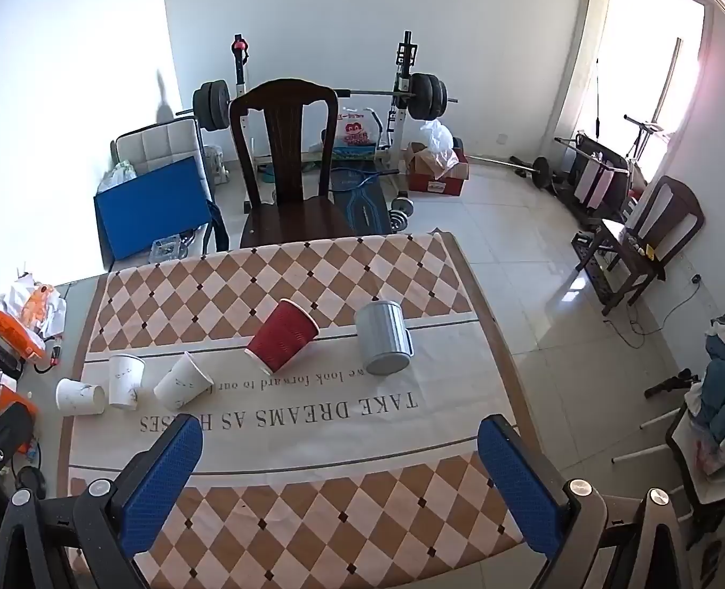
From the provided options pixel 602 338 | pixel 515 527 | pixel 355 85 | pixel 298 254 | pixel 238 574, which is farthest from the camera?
pixel 355 85

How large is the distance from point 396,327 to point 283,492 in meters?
0.319

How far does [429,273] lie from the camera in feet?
2.386

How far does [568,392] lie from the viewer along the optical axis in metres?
1.347

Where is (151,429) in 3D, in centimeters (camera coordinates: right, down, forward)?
(-36.7, 23.1, 45.2)

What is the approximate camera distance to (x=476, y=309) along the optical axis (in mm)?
675

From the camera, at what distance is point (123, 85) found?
1.013m

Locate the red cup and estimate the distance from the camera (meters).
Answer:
(283, 342), 0.519 meters

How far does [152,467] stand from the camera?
2.80 inches

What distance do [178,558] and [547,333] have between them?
1799 mm

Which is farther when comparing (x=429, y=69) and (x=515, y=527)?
(x=429, y=69)

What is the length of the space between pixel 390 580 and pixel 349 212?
1705mm

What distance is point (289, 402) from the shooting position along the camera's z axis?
518 millimetres

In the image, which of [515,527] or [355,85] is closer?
[515,527]

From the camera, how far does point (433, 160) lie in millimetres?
2035

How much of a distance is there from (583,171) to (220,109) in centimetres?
296.8

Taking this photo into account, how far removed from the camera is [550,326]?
1.595 meters

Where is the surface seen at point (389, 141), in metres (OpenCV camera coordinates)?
(0.209, -1.130, 2.243)
